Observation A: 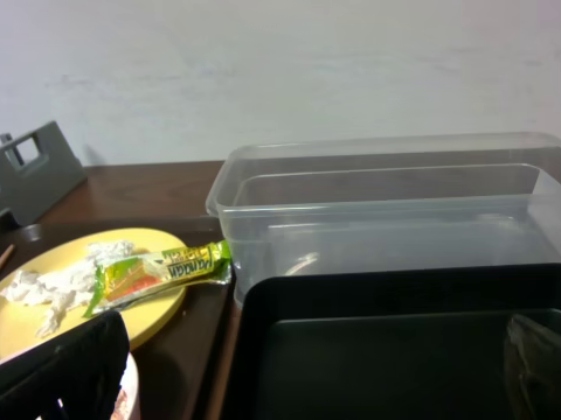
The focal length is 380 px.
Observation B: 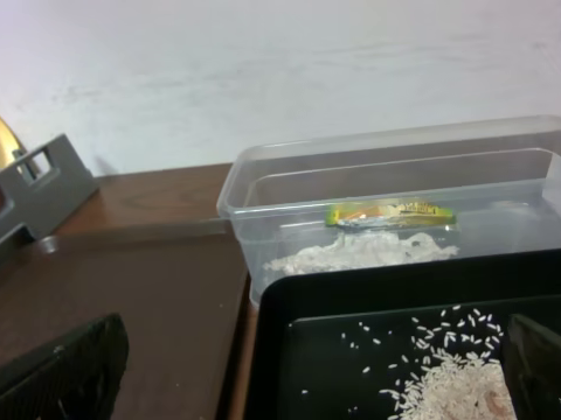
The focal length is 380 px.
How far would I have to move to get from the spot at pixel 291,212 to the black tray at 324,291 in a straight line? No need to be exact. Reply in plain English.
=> Somewhere around 3 in.
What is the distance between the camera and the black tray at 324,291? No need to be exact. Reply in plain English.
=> It's 12 in away.
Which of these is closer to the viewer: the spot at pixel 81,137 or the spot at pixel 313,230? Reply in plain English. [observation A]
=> Should be the spot at pixel 313,230.
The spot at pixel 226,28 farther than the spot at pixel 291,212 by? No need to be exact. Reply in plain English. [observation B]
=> The spot at pixel 226,28 is farther by 10 in.
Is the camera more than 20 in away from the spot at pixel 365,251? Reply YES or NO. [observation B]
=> NO
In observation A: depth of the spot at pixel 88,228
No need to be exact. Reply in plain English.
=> Maybe 19 in.
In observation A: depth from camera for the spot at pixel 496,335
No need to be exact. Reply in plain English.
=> Close to 11 in.
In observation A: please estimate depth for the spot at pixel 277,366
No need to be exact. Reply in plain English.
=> Close to 11 in.
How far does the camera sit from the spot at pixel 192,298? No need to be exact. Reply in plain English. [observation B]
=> Close to 15 in.
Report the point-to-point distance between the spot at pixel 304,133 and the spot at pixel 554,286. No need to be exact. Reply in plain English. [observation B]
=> Estimated: 16 in.
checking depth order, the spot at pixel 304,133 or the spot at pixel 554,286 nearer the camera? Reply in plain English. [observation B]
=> The spot at pixel 554,286.
